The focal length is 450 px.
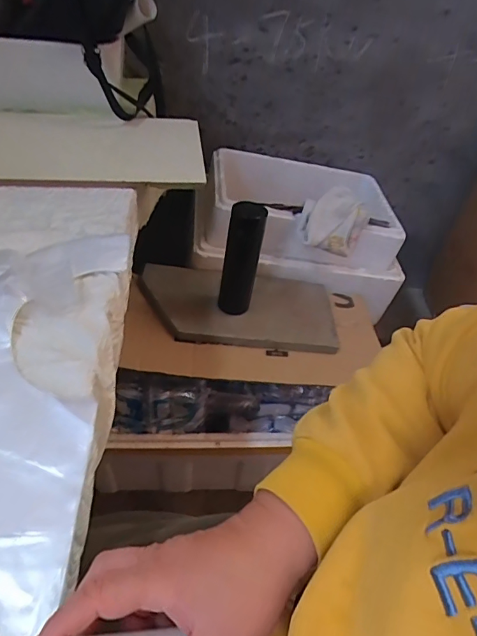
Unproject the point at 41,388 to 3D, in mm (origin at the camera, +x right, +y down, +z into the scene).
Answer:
(-186, 66, 424)

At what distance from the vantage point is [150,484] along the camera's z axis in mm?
945

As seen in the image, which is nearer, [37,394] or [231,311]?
[37,394]

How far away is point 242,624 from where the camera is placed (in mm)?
254

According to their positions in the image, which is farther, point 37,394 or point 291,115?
point 291,115

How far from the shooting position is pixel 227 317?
33.47 inches

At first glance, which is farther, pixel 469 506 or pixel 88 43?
pixel 88 43

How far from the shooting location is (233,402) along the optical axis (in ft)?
2.950

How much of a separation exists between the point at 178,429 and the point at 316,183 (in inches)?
27.50

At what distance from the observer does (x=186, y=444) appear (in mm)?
825

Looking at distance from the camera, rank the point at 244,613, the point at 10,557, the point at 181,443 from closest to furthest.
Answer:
the point at 244,613 < the point at 10,557 < the point at 181,443

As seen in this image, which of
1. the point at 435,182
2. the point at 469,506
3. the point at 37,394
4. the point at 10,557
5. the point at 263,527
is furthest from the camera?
the point at 435,182

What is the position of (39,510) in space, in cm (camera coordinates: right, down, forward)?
(-15.2, 14.7, 34.4)

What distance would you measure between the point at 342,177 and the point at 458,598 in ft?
3.414

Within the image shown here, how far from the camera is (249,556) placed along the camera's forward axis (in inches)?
10.75

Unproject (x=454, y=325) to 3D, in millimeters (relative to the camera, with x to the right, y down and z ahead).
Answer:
(160, 5, 332)

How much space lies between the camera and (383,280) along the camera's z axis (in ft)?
3.289

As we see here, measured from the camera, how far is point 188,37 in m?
0.903

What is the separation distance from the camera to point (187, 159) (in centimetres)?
75.7

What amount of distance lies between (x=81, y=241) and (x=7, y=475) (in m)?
0.302

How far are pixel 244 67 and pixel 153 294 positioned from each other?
19.83 inches

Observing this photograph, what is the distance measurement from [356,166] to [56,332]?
2.965 ft

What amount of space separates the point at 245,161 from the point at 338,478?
92.2 centimetres
